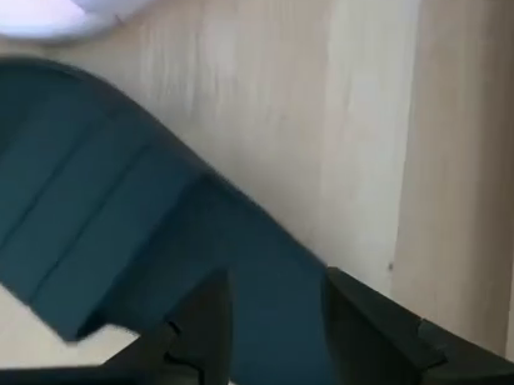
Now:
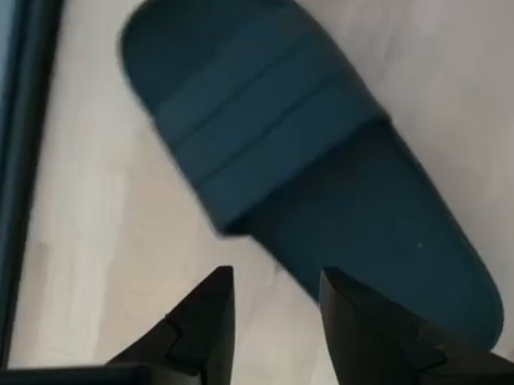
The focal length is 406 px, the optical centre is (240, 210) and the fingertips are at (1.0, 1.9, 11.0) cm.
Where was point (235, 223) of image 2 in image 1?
[87, 323]
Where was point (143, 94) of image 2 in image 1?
out of view
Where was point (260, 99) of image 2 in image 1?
[73, 188]
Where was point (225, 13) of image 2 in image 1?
[11, 96]
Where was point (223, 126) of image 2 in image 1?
[39, 228]
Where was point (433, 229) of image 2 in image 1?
[283, 258]
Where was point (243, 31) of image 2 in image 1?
[34, 118]
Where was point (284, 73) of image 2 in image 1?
[93, 154]
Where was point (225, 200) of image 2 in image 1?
[66, 308]
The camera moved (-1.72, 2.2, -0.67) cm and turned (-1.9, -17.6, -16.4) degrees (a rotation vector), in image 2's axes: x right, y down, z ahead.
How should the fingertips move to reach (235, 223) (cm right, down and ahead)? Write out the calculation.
Match in image 1: (87, 323)
Lens distortion: small
Without the rotation = (87, 323) rotated by (1.9, 17.6, 16.4) degrees = (196, 274)
Disparity in y = 274 - 223 = 51 px
Pixels from centre = 274 - 210 = 64 px
Depth = (focal length * move down - pixels from centre * move ahead) / disparity = (406 * 2.2 - 64 * (-0.67)) / 51 = (893.2 - (-42.88)) / 51 = 936.08 / 51 = 18.4 cm
Right of the camera = (x - centre x) * depth / focal length = (235 - 240) * 18.4 / 406 = -0.2 cm
Down from the camera = (y - centre y) * depth / focal length = (223 - 210) * 18.4 / 406 = 0.6 cm
From the fingertips = (right, down, depth) - fingertips = (-0.2, 0.6, 18.4) - (1.0, 1.9, 11.0) = (-1.2, -1.3, 7.4) cm
Would the fingertips close on that exact spot? no
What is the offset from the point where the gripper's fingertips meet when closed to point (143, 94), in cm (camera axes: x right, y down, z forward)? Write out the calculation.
Match in image 1: out of view, so can't triangulate
Estimated depth ~ 20.8 cm
Right of the camera = (x - centre x) * depth / focal length = (143 - 240) * 20.8 / 406 = -5.0 cm
Down from the camera = (y - centre y) * depth / focal length = (94 - 210) * 20.8 / 406 = -5.9 cm
From the fingertips = (right, down, depth) - fingertips = (-5.0, -5.9, 20.8) - (1.0, 1.9, 11.0) = (-6.0, -7.8, 9.8) cm
Would the fingertips close on that exact spot? no
